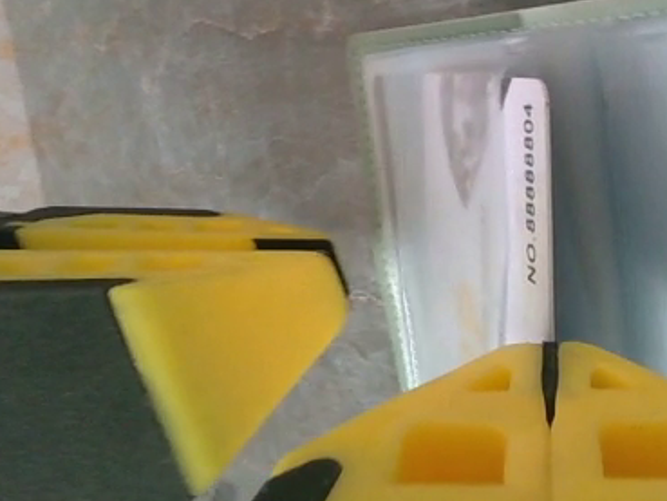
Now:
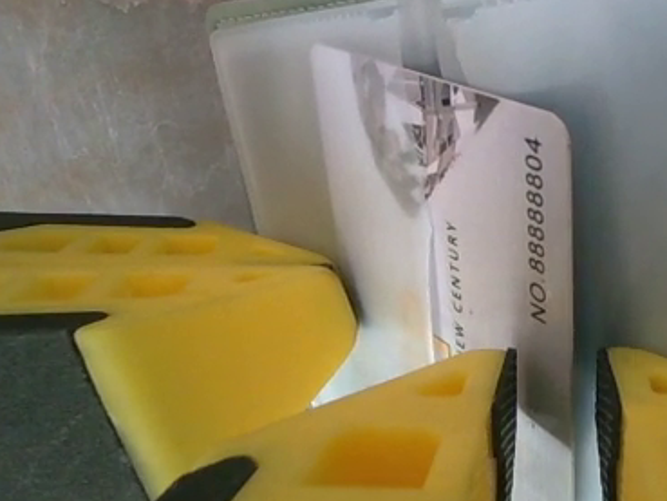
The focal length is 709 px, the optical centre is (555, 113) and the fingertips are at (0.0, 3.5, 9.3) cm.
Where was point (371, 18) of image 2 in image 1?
[501, 50]
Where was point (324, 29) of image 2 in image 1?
[456, 58]
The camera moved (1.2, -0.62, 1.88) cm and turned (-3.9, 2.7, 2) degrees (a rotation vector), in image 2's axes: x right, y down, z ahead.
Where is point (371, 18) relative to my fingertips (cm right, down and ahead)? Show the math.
In image 1: (501, 50)
Lens distortion: small
Corrected for the turn = (501, 50) rotated by (3.9, -2.7, -2) degrees = (464, 3)
Disparity in x = 464 - 371 = 93 px
Pixels from centre = 464 - 555 = -91 px
Depth = (focal length * move right - pixels from centre * move ahead) / disparity = (709 * 1.2 - (-91) * 1.88) / 93 = (850.8 - (-171.08)) / 93 = 1021.88 / 93 = 11.0 cm
Right of the camera = (x - centre x) * depth / focal length = (371 - 555) * 11.0 / 709 = -2.9 cm
Down from the camera = (y - centre y) * depth / focal length = (18 - 113) * 11.0 / 709 = -1.5 cm
Offset = (right, down, depth) - fingertips = (-2.9, -1.5, 11.0) - (0.0, 3.5, 9.3) = (-2.9, -5.0, 1.7) cm
Would the fingertips close on that exact spot? no
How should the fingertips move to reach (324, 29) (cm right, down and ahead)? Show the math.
In image 1: (456, 58)
Lens distortion: small
Corrected for the turn = (456, 58) rotated by (3.9, -2.7, -2) degrees = (418, 13)
Disparity in x = 418 - 324 = 94 px
Pixels from centre = 418 - 555 = -137 px
Depth = (focal length * move right - pixels from centre * move ahead) / disparity = (709 * 1.2 - (-137) * 1.88) / 94 = (850.8 - (-257.56)) / 94 = 1108.36 / 94 = 11.8 cm
Right of the camera = (x - centre x) * depth / focal length = (324 - 555) * 11.8 / 709 = -3.8 cm
Down from the camera = (y - centre y) * depth / focal length = (29 - 113) * 11.8 / 709 = -1.4 cm
Offset = (right, down, depth) - fingertips = (-3.8, -1.4, 11.8) - (0.0, 3.5, 9.3) = (-3.8, -4.9, 2.5) cm
Would the fingertips close on that exact spot? no
